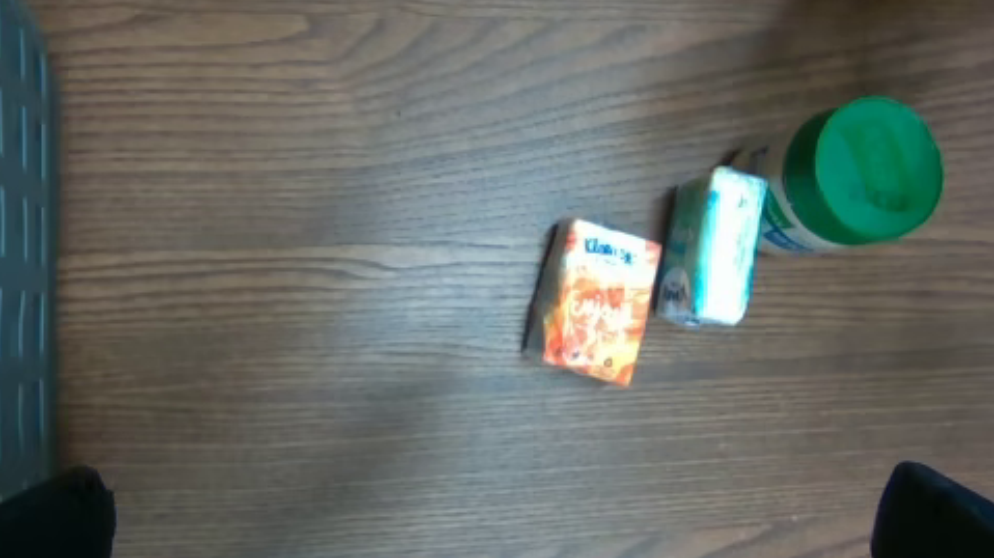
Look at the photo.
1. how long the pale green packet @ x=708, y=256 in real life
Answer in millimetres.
76
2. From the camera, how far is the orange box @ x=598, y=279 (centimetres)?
33.6
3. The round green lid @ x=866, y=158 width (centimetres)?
7.1
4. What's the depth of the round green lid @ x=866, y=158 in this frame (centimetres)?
30.1
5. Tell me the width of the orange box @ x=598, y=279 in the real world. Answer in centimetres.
5.5
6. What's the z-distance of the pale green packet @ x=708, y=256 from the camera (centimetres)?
32.3
